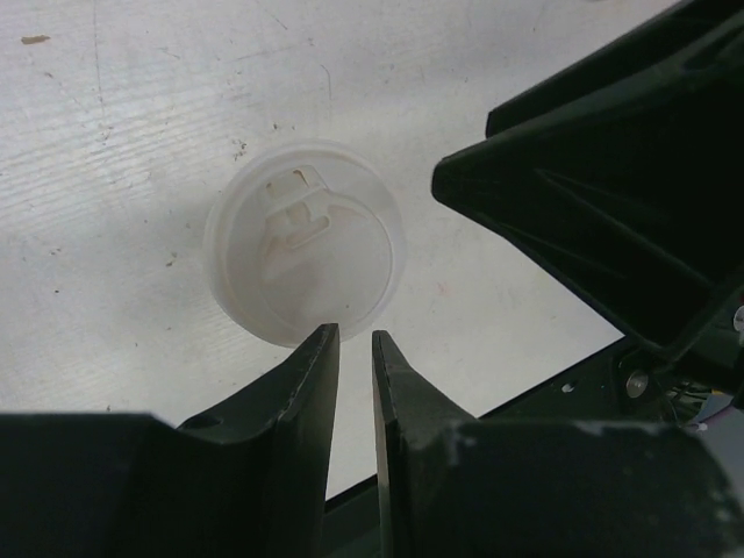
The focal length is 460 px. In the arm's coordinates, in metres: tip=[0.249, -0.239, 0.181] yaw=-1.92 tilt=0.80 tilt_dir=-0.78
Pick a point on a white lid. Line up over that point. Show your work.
White lid: at (306, 244)
Going straight down, the gripper lands at: (314, 306)
Gap right in the picture ~ -0.004 m
Gap up in the picture ~ 0.026 m
Picture right, in the arm's axes = (cos(yaw), sin(yaw)) = (cos(-1.92), sin(-1.92)) = (-0.342, -0.940)
Picture up, in the arm's axes = (-sin(yaw), cos(yaw)) = (0.940, -0.342)
Move = gap right * picture right + gap up * picture up = -0.004 * (-0.342, -0.940) + 0.026 * (0.940, -0.342) = (0.026, -0.005) m
Goal = tip + move = (0.249, -0.239) + (0.026, -0.005) = (0.275, -0.244) m
Length of the move = sqrt(0.026**2 + (-0.005)**2) = 0.026 m
Lined up before moving (within 0.02 m)? 0.026 >= 0.02, so no
